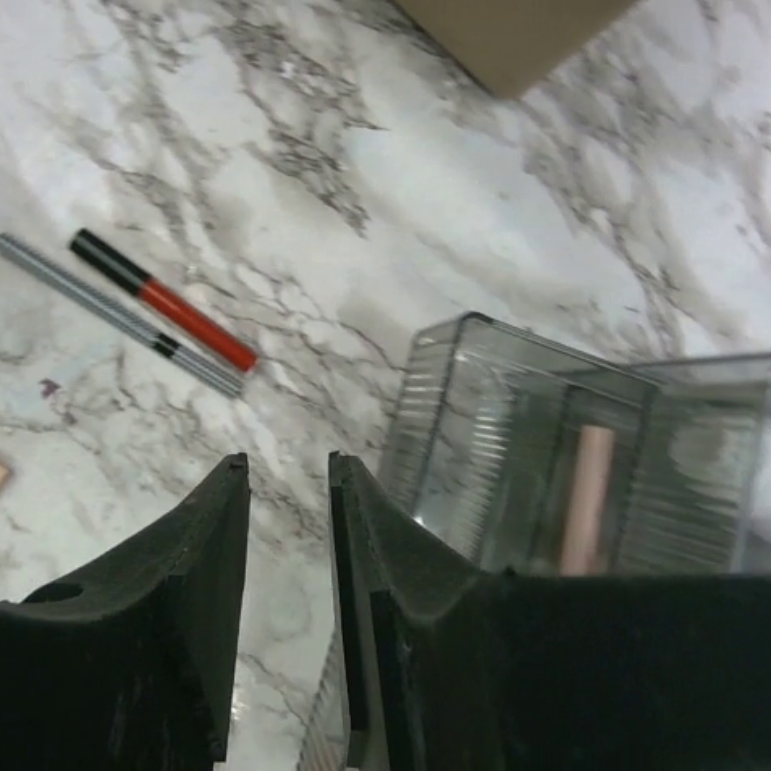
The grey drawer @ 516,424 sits 339 mm from the camera.
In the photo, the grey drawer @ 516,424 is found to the right of the gripper.
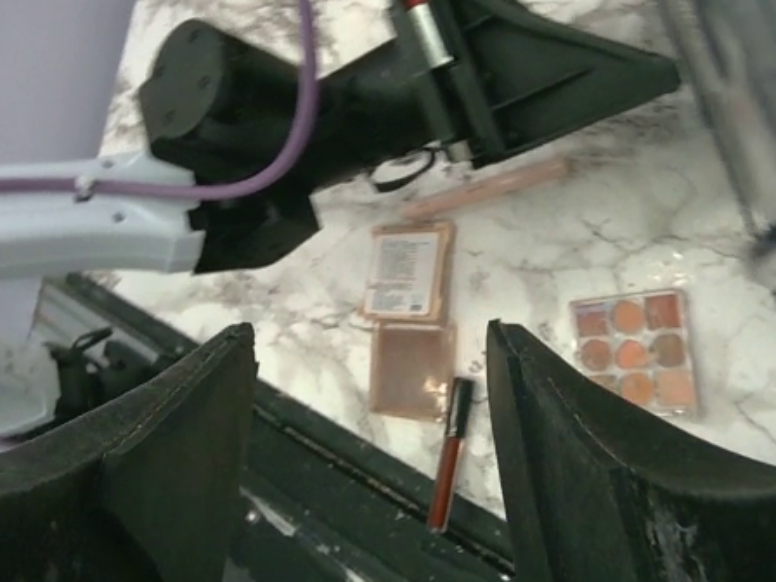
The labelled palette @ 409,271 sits 480 mm from the camera.
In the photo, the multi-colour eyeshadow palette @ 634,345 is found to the right of the gripper.
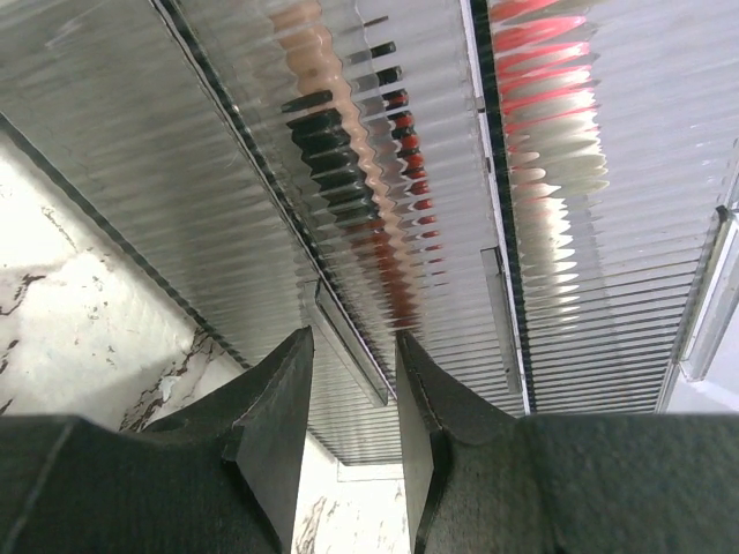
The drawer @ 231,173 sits 114 mm from the camera.
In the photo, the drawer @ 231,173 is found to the left of the gripper.
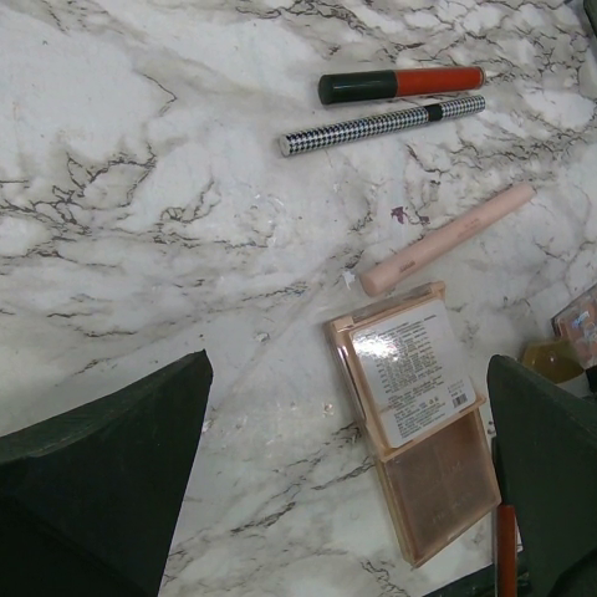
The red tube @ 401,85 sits 243 mm from the camera.
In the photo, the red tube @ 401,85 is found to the right of the gripper.
